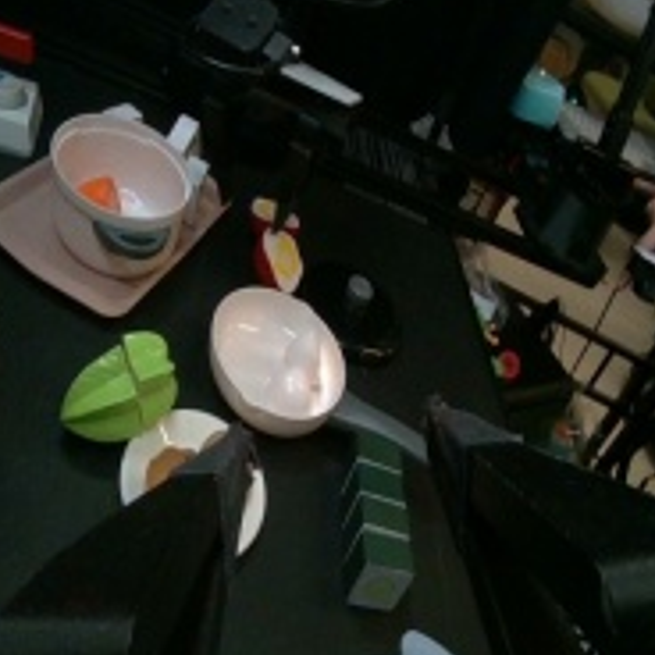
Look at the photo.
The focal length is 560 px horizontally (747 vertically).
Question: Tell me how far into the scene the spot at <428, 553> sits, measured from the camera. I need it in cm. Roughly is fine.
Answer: approximately 42 centimeters

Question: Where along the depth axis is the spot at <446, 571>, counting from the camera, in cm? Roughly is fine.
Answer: approximately 41 centimeters

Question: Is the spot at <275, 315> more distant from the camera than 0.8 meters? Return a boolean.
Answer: false

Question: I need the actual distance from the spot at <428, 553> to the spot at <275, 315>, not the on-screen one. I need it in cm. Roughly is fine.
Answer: approximately 19 centimeters

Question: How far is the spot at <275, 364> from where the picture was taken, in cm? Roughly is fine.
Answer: approximately 46 centimeters

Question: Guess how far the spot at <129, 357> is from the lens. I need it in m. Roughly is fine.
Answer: approximately 0.36 meters

